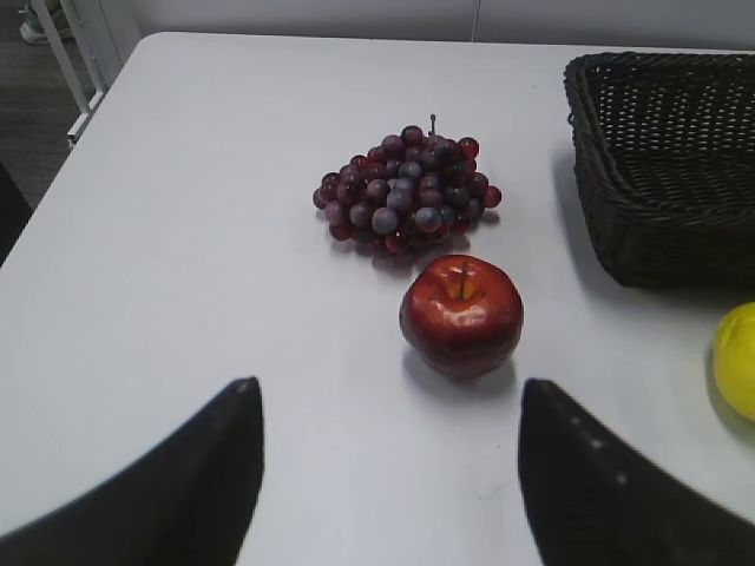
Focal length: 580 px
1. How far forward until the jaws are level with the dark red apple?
Still 186 mm.
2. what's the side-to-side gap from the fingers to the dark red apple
42 mm to the right, approximately.
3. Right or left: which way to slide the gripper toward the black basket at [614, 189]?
Right!
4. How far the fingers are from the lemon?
approx 295 mm
